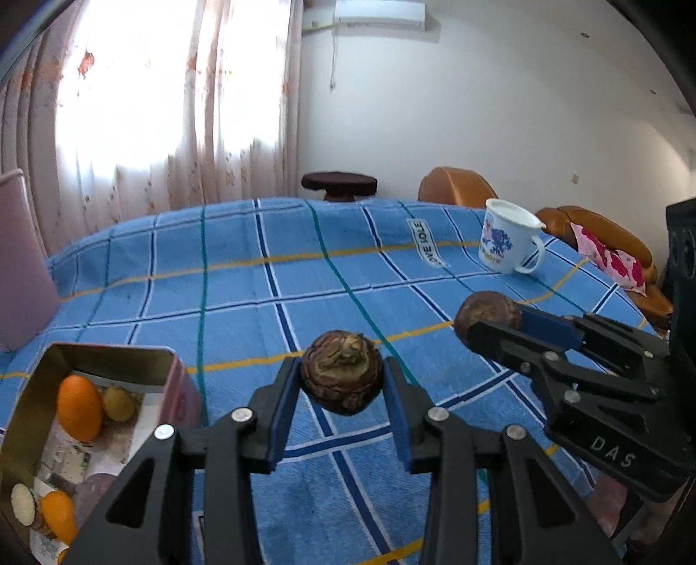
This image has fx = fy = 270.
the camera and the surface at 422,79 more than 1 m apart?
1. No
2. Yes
2
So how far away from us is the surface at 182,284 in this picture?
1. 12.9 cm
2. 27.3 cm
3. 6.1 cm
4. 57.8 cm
2
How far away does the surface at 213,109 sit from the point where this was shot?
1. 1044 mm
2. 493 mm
1
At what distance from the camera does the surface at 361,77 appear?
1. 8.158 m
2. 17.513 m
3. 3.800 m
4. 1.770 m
4
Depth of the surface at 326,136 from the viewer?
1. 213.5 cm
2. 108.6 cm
1
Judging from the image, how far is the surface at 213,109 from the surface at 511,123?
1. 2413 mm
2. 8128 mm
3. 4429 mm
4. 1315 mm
1
